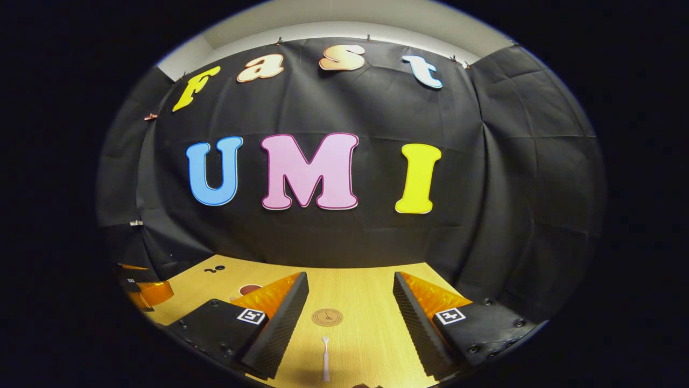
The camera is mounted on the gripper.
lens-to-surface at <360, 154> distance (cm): 60.6
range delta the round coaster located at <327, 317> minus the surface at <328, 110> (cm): -18.6
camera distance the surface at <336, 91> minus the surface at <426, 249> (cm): -12.3
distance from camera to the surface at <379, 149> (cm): 60.4
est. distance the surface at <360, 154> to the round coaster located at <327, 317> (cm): 61.5
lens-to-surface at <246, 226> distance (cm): 63.9
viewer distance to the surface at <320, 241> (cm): 66.9
